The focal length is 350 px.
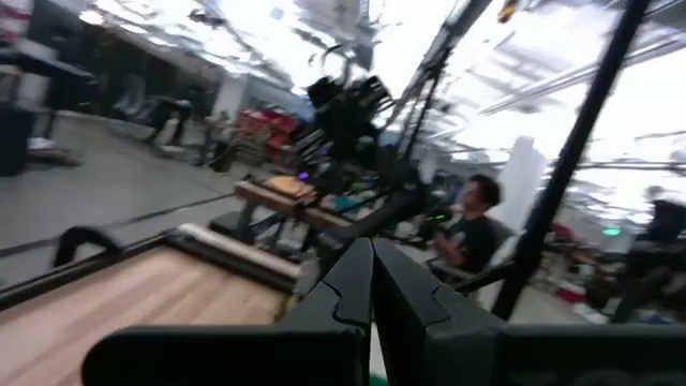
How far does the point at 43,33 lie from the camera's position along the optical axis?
137.39 inches

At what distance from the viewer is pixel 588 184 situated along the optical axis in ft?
13.37

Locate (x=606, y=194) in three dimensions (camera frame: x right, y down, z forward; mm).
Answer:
(3039, -18, 4002)

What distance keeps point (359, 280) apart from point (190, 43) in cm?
542.8

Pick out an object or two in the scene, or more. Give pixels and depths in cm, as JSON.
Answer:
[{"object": "person", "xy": [470, 232], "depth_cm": 207.1}]

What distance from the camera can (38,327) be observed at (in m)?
0.41

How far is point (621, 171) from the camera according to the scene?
3.93 metres

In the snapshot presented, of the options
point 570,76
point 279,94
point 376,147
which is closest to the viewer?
point 376,147

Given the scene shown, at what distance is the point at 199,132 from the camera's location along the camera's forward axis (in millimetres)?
4858

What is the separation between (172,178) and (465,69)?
392.5cm

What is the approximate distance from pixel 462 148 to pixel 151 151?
4.35 metres

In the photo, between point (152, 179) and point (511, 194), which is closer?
point (511, 194)

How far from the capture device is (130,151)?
15.828 feet

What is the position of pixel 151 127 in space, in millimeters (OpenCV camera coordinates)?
(-2679, -955, 4769)

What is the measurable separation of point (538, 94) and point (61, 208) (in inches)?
189.30

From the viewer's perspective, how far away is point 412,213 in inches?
29.94

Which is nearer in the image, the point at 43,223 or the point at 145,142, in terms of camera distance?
the point at 43,223

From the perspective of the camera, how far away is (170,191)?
4.04 metres
